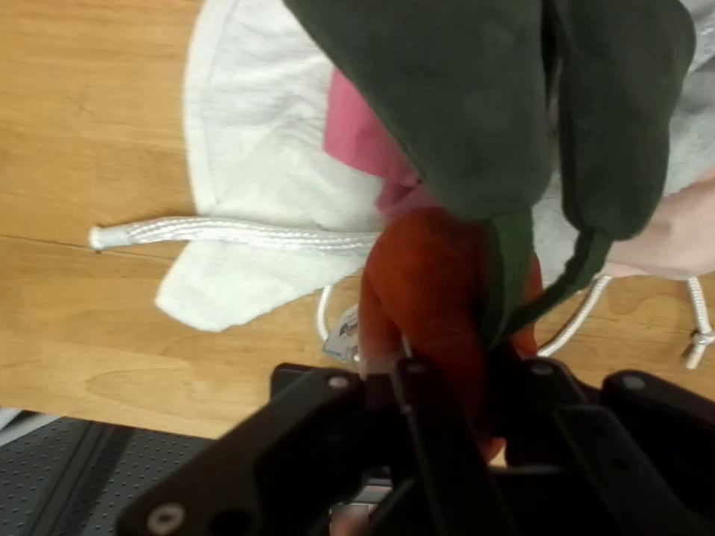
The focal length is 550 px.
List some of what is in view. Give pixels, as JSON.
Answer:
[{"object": "white rope", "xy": [243, 231]}]

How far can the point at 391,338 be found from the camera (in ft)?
0.490

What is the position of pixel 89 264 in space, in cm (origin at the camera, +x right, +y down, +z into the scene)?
(-18.1, -0.2, 36.5)

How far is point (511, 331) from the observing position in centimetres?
13.9

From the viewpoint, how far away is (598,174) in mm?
127

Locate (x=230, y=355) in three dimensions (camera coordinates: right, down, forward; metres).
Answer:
(-0.090, 0.062, 0.387)

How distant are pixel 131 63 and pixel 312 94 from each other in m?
0.105

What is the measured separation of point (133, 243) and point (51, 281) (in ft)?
0.256

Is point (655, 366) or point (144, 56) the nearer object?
point (144, 56)

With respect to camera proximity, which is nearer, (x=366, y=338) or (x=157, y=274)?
(x=366, y=338)

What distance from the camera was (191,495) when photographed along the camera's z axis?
0.284ft

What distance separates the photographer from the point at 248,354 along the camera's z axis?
0.385 metres

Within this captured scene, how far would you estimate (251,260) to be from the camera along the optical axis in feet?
1.110

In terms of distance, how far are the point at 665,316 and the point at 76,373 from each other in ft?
1.341

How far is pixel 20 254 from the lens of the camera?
0.367m

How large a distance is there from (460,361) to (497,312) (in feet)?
0.052

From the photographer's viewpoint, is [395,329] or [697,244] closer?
[395,329]

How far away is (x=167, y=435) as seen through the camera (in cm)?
122.3
